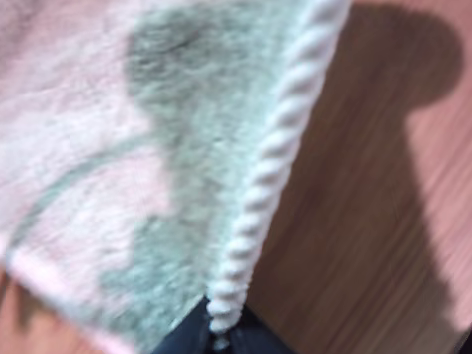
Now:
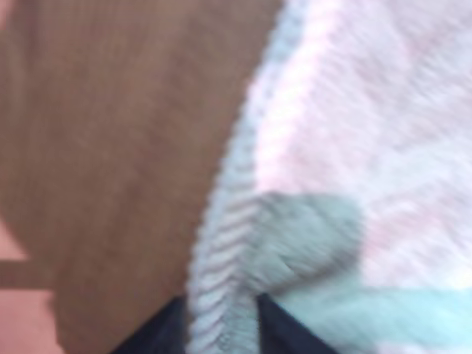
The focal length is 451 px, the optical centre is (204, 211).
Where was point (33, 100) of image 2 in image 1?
out of view
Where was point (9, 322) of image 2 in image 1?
out of view
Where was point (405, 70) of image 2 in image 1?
out of view
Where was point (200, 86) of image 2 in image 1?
out of view
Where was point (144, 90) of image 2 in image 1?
out of view
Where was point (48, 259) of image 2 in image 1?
out of view
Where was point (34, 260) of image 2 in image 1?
out of view
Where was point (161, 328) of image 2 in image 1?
on the gripper
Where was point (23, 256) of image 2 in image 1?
out of view
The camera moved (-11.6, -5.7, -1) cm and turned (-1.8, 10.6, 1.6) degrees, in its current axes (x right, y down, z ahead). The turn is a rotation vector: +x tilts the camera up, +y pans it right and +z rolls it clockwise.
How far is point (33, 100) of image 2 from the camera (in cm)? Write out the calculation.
Same point in image 1: out of view, so can't triangulate
Estimated depth ~ 15.7 cm
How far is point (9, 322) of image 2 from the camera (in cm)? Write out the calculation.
Same point in image 1: out of view, so can't triangulate
Estimated depth ~ 16.7 cm
